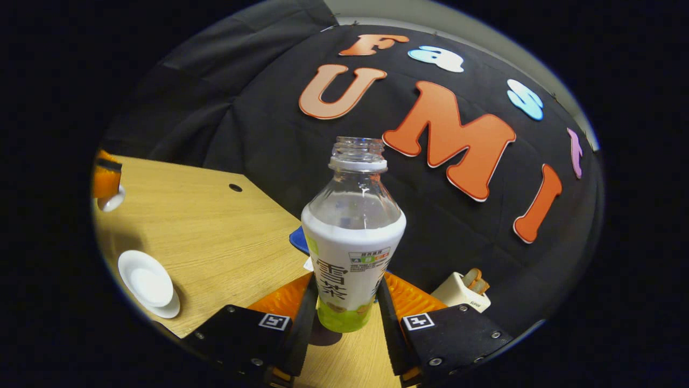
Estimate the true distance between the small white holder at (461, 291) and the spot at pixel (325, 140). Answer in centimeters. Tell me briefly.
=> The small white holder at (461, 291) and the spot at pixel (325, 140) are 56.9cm apart.
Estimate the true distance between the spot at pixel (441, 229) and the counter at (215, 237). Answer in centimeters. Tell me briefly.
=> The spot at pixel (441, 229) and the counter at (215, 237) are 52.0cm apart.
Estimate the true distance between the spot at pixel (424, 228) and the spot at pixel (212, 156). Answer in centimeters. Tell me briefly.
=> The spot at pixel (424, 228) and the spot at pixel (212, 156) are 82.7cm apart.
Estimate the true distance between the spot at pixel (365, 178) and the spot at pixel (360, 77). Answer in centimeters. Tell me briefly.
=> The spot at pixel (365, 178) and the spot at pixel (360, 77) are 60.0cm apart.
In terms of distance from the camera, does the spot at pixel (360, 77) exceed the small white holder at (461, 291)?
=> yes
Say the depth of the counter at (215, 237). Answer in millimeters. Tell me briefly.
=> Looking through the camera, the counter at (215, 237) is about 253mm away.
